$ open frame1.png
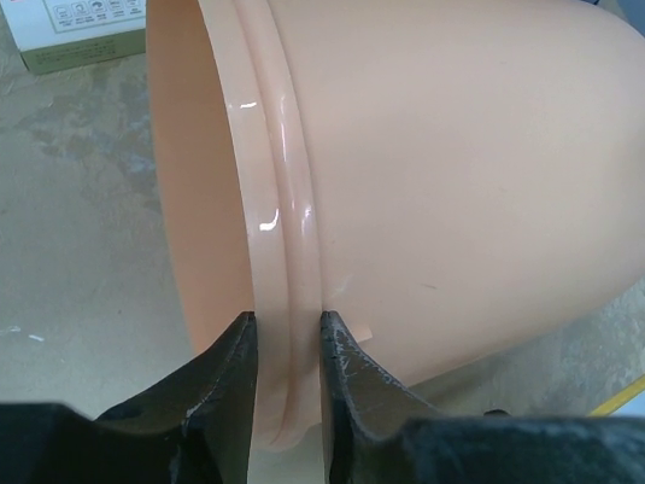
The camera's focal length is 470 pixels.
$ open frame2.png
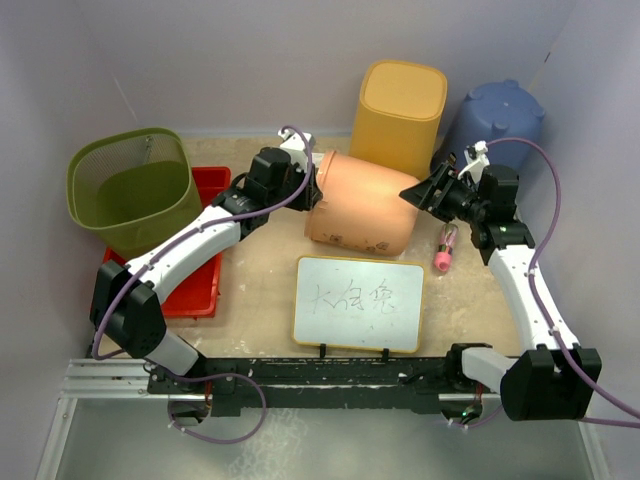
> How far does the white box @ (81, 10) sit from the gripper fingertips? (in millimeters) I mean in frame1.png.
Approx. 300 mm.
